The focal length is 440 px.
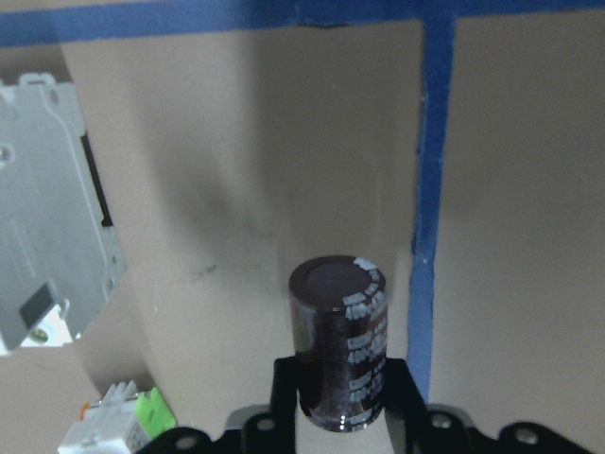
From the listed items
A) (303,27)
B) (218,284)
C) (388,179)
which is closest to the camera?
(303,27)

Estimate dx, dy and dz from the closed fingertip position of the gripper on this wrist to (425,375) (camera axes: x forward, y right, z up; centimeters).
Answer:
(3.4, 4.1, -0.8)

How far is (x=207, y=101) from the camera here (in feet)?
0.475

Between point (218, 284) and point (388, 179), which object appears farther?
point (218, 284)

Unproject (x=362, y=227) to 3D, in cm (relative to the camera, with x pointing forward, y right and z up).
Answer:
(16.3, 2.1, 0.0)

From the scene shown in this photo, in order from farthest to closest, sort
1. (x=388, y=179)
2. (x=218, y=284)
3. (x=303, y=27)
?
(x=218, y=284) > (x=388, y=179) > (x=303, y=27)

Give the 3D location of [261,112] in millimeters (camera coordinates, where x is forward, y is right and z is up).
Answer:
(146, -15, 38)

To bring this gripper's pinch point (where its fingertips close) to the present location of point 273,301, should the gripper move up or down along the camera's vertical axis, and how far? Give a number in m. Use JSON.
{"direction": "up", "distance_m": 0.028}

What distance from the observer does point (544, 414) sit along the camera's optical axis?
20.3cm

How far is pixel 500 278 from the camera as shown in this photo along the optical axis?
0.171m

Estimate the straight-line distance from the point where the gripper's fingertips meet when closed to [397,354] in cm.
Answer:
4.1

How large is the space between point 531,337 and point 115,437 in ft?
0.578

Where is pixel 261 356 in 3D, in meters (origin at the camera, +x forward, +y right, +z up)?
(0.194, -0.020, -0.058)

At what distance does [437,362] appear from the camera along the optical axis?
0.628ft

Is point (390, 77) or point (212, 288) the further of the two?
point (212, 288)

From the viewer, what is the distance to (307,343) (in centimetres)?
13.5

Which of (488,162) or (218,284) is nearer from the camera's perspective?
(488,162)

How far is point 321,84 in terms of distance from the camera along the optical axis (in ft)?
0.463

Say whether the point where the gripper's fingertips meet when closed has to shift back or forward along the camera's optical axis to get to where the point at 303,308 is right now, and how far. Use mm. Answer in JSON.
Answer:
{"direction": "back", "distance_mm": 31}

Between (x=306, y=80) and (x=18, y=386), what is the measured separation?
19.7 cm

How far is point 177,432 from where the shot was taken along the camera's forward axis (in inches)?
4.16

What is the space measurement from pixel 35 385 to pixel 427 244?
0.193 m

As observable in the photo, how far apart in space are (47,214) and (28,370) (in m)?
0.114

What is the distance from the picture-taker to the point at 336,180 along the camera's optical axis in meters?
0.155

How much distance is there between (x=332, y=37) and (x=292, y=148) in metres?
0.037

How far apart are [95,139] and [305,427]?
0.159m

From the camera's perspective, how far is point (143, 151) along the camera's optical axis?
0.503 ft
